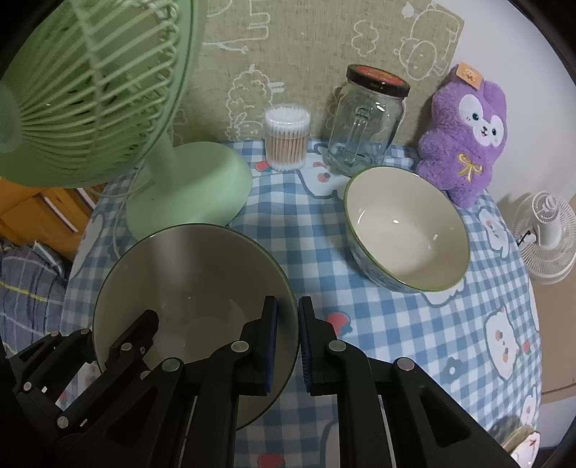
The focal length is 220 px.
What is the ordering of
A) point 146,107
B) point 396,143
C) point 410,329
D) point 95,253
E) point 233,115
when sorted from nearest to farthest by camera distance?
point 146,107, point 410,329, point 95,253, point 233,115, point 396,143

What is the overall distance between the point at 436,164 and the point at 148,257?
0.347 meters

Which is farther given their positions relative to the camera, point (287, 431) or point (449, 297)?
point (449, 297)

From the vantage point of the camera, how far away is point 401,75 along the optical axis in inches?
8.18

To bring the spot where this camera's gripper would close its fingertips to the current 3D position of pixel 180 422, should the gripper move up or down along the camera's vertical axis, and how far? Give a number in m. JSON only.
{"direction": "down", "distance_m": 0.022}

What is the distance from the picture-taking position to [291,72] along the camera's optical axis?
218mm

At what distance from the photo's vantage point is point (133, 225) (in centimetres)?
21.5

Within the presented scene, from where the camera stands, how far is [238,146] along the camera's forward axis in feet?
0.974

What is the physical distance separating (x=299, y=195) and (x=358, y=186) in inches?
3.49

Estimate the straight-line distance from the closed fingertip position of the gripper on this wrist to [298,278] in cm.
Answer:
7.6

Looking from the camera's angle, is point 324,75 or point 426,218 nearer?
point 426,218

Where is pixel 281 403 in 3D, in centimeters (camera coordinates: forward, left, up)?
(14.8, 0.4, -12.7)

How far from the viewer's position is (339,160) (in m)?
0.261

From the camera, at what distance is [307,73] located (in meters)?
0.220

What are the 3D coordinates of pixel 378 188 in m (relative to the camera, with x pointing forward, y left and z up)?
(0.191, -0.086, 0.056)

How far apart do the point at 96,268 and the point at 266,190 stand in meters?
0.233

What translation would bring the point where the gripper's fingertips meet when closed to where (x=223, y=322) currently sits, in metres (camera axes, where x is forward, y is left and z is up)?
(0.022, 0.047, -0.018)

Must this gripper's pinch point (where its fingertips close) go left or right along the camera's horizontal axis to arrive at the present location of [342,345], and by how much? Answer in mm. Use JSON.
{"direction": "right", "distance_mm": 20}

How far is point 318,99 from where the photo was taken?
0.255 meters

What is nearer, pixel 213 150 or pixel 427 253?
pixel 427 253

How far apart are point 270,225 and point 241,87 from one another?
19.2cm

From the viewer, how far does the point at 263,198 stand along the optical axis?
24.9 cm

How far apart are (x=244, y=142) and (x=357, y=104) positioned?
179 mm

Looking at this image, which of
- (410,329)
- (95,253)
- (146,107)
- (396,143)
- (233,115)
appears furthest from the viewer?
(396,143)

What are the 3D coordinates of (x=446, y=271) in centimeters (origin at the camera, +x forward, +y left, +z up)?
(15.4, -13.7, -2.1)

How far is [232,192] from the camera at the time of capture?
23.5 cm

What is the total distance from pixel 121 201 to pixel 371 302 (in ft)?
1.110
